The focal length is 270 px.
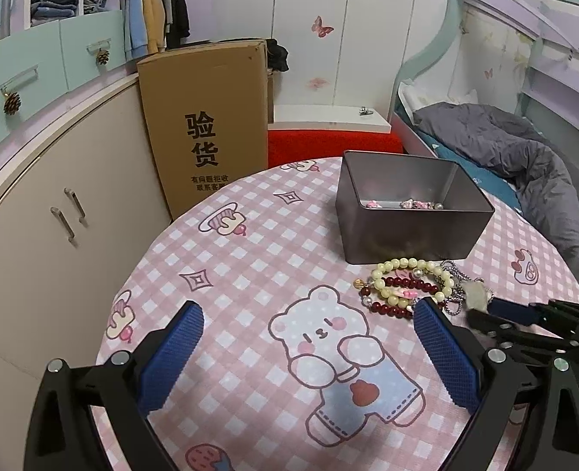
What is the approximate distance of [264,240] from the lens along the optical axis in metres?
0.26

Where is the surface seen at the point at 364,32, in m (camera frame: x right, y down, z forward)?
(0.402, -1.144, 1.134)

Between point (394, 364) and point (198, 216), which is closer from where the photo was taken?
point (394, 364)

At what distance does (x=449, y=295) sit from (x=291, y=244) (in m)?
0.16

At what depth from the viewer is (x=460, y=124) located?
1078 millimetres

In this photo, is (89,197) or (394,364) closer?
(394,364)

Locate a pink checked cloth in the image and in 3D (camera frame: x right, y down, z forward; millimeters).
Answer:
(242, 263), at (-43, 25, 243)

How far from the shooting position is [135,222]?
33.03 inches

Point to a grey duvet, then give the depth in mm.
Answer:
(523, 155), 761 mm

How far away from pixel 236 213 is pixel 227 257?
6.3cm

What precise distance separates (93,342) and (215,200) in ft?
1.97

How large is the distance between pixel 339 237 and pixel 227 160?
80.0cm

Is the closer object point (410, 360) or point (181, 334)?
point (181, 334)

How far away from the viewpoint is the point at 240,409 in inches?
5.97

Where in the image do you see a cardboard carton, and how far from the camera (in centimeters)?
(208, 124), 84.5 centimeters

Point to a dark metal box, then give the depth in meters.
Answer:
(410, 215), 0.199 meters

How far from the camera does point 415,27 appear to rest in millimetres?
1076

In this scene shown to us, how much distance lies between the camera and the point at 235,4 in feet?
3.29

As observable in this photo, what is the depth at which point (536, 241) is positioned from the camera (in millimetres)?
260

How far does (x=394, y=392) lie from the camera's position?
158 millimetres

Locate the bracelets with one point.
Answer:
(410,289)

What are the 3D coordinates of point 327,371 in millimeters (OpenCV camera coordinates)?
(26, 98, 173)

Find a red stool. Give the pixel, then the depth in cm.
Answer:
(333, 144), 129.5 cm
